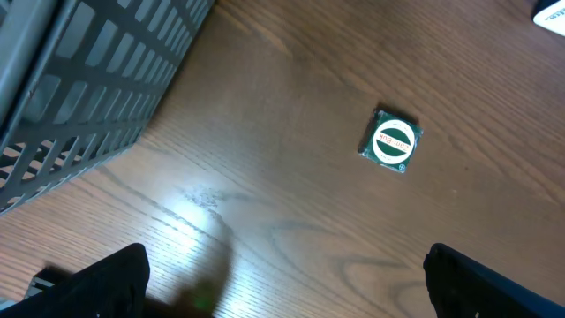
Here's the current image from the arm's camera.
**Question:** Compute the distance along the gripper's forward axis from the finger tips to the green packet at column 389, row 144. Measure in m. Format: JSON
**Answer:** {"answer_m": 0.263}

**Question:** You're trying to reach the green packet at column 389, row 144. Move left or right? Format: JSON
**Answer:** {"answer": "right"}

